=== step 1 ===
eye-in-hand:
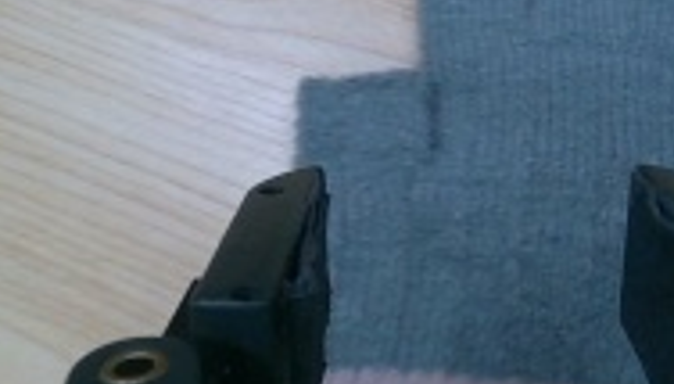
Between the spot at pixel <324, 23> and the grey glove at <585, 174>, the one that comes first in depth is the grey glove at <585, 174>.
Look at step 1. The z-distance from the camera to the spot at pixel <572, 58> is 161 mm.
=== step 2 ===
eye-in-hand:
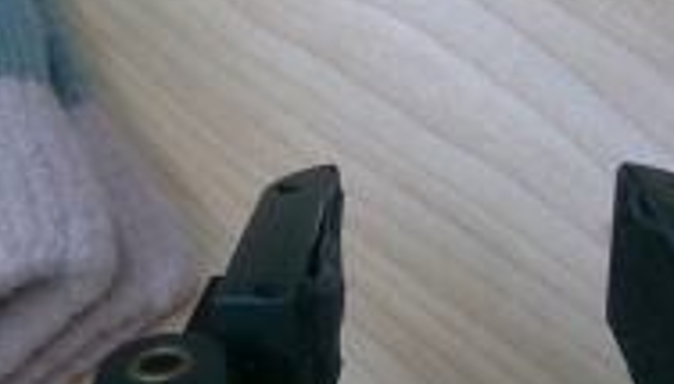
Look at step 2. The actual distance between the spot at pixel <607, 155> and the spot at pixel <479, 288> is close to 40 mm.
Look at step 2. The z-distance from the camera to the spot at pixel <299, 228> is 86 mm.
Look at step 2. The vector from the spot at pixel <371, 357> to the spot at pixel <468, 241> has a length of 31 mm.
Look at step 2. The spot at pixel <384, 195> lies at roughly 170 mm from the camera.
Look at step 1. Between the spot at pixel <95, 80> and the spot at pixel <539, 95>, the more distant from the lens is the spot at pixel <95, 80>.
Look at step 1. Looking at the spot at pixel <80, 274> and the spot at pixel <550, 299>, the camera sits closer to the spot at pixel <550, 299>.
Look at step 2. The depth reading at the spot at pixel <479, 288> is 159 mm.
